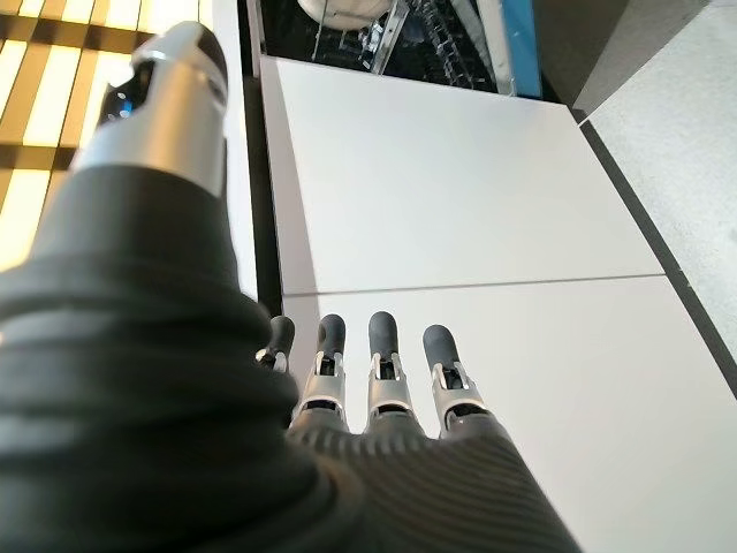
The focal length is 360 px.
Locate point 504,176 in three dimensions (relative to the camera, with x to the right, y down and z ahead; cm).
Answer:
(27.2, -13.4, 61.4)

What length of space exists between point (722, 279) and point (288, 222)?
703 millimetres

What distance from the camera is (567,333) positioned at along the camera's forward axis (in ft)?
1.618

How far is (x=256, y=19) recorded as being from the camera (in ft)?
2.071

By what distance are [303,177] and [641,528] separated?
0.565 metres

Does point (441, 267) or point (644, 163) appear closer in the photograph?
point (441, 267)

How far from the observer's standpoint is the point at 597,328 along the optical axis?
51.2cm

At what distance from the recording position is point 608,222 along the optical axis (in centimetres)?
62.9

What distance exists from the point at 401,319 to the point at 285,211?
0.201 m

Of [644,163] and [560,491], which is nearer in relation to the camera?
[560,491]

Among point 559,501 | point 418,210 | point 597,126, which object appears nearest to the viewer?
point 559,501

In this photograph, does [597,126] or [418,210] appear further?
[597,126]

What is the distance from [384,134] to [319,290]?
302 millimetres

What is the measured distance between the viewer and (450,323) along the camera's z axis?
1.482 feet

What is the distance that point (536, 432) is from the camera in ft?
1.351

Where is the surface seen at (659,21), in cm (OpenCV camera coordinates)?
(59.5, -44.5, 68.6)

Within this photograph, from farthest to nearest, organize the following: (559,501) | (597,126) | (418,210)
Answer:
(597,126) → (418,210) → (559,501)

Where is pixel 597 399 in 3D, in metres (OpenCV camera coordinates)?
(0.316, 0.180, 0.457)

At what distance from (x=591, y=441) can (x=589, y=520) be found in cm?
8.2

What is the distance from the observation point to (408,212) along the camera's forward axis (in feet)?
1.706

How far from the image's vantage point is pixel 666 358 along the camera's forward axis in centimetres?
51.9

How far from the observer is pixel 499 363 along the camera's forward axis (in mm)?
443

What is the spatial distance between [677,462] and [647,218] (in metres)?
0.424
